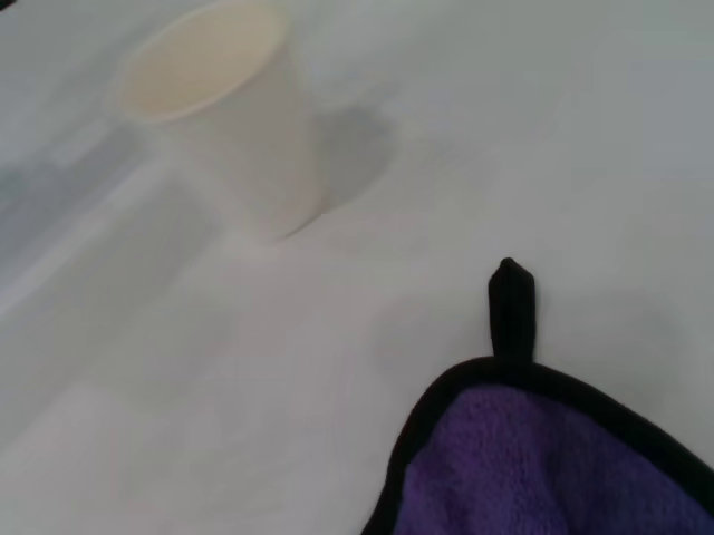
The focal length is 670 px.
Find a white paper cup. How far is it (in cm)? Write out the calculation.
Pixel: (212, 84)
Edge pixels: (170, 25), (324, 194)
Size in the image = √((324 - 170)² + (194 - 25)²) = 229 px
Actual size ≈ 9.5 cm
Distance from the camera = focal length · actual size / size in the image = 670 · 9.5 / 229 = 27.8 cm
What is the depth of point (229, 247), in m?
0.31
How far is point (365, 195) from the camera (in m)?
0.30
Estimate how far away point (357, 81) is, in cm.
36.1
